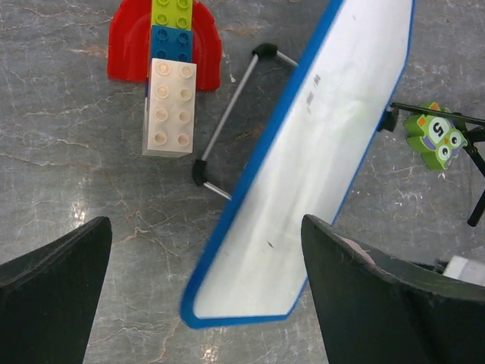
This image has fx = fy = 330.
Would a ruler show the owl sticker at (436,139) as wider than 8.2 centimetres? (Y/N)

N

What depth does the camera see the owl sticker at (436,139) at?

36.7 centimetres

